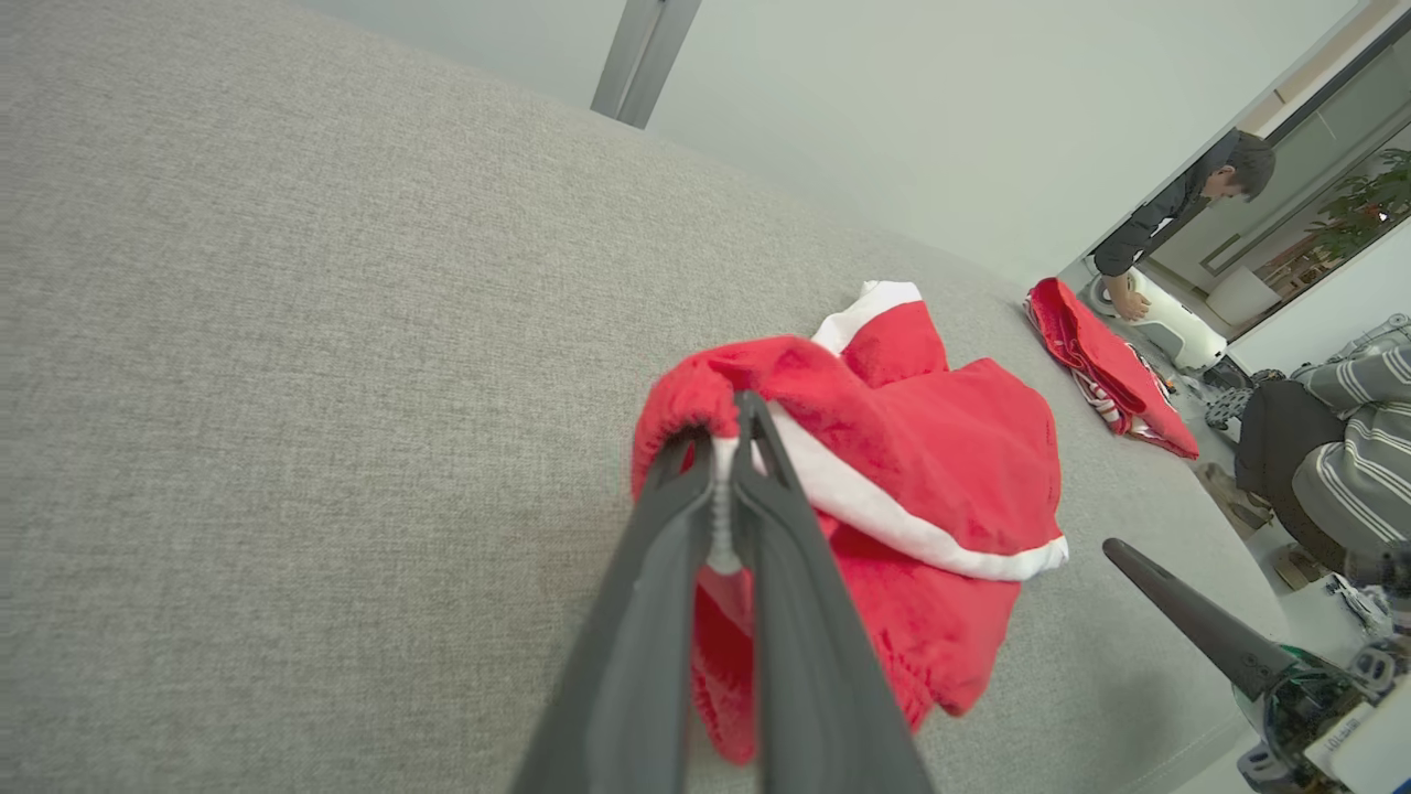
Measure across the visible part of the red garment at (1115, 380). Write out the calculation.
Actual size ≈ 22.3 cm
Endpoints: (1037, 285), (1176, 453)
Apparent size = sqrt((1176 - 1037)^2 + (453 - 285)^2) = 218 px
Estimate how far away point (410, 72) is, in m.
0.313
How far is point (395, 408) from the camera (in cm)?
17.9
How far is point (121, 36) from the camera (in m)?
0.225
